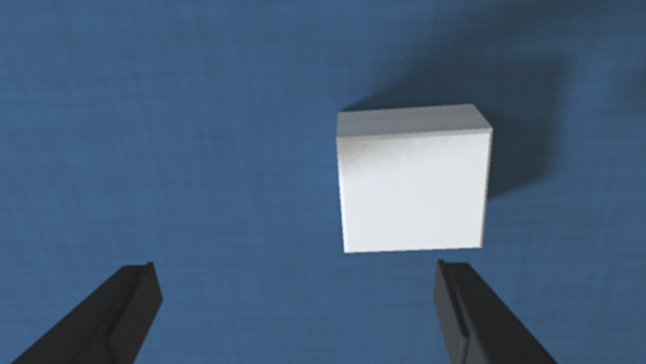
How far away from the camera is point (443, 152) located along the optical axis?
11.6 cm

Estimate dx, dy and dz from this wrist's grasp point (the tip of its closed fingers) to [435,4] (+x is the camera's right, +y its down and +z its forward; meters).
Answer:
(0.037, -0.071, 0.019)

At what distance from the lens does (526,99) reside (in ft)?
0.433

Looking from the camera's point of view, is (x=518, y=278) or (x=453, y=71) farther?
(x=518, y=278)

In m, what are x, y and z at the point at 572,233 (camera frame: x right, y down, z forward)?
(0.085, 0.017, 0.152)

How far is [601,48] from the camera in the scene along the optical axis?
12.4 centimetres

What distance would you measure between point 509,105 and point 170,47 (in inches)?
3.99

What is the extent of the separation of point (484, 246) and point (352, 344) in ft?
0.219

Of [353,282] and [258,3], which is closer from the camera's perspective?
[258,3]

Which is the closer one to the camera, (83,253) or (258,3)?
(258,3)

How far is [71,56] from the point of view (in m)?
0.133

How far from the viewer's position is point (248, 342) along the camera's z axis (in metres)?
0.183

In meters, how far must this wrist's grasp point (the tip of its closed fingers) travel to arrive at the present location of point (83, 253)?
0.105

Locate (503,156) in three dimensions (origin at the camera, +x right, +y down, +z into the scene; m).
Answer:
(0.057, -0.008, 0.140)

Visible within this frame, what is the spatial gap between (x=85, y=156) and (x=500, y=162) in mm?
135

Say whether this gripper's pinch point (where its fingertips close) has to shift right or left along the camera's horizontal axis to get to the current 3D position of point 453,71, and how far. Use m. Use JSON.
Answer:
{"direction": "right", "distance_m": 0.044}

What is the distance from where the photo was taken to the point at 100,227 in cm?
16.1

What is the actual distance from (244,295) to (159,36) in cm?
9.7

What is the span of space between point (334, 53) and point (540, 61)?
58mm

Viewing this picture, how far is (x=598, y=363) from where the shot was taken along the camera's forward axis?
0.585 feet

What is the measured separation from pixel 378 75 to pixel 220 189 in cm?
6.4

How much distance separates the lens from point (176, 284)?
6.74 inches

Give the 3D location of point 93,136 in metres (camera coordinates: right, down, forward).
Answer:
(-0.074, -0.015, 0.145)

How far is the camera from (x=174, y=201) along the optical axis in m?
0.154
